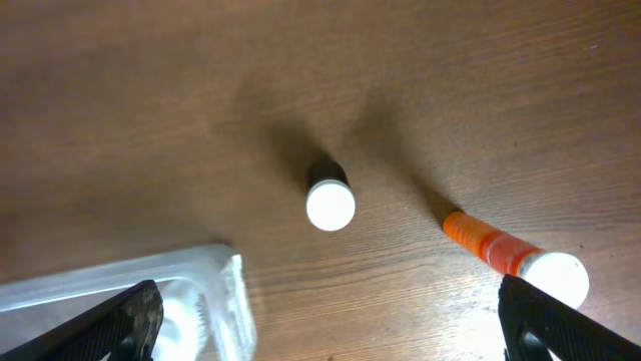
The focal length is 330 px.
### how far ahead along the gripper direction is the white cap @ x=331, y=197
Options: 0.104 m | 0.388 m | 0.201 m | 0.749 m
0.104 m

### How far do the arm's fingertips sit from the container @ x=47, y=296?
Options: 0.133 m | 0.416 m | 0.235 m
0.235 m

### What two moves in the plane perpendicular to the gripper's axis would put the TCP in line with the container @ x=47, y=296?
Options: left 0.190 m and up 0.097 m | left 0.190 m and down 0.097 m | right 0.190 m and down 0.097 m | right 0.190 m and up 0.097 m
left 0.190 m and down 0.097 m

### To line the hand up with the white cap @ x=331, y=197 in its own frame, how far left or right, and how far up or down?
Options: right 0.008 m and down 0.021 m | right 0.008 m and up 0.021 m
right 0.008 m and down 0.021 m

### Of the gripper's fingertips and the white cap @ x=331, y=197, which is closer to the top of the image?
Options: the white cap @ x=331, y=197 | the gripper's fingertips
the white cap @ x=331, y=197

